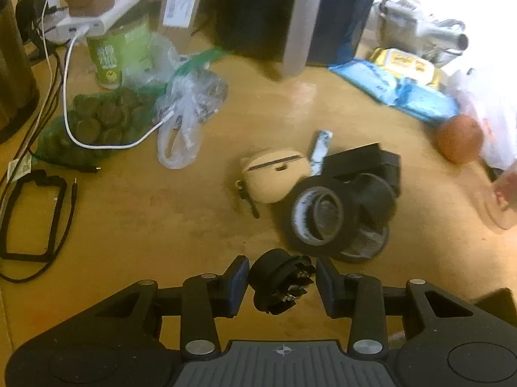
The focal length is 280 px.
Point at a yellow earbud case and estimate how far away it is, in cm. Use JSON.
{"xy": [274, 177], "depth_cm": 26.3}
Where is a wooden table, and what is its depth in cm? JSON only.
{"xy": [133, 211], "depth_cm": 25.7}
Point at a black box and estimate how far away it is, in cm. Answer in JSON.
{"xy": [362, 160], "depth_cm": 29.6}
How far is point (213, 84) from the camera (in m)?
0.360
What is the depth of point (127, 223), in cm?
25.0
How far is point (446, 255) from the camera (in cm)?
29.9
